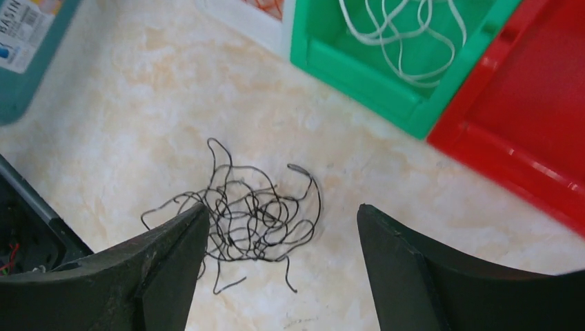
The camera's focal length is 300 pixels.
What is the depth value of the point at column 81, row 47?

37.8 centimetres

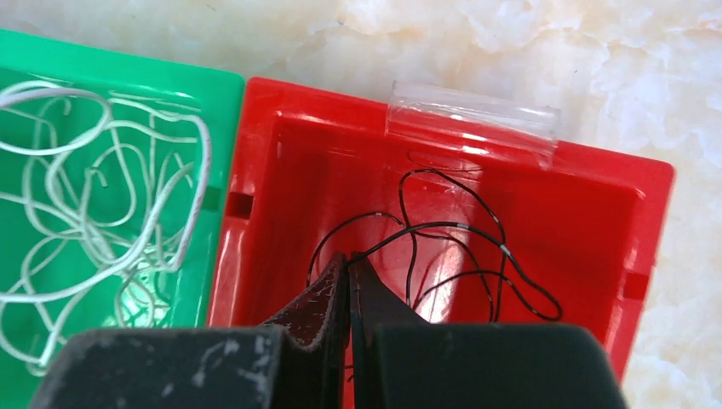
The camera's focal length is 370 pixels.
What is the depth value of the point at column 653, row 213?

10.0 centimetres

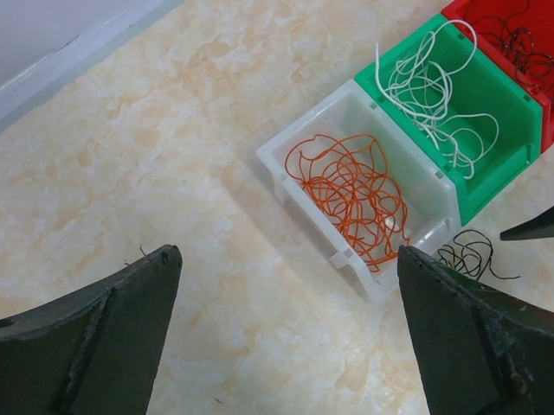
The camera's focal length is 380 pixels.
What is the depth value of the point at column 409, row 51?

37.0 centimetres

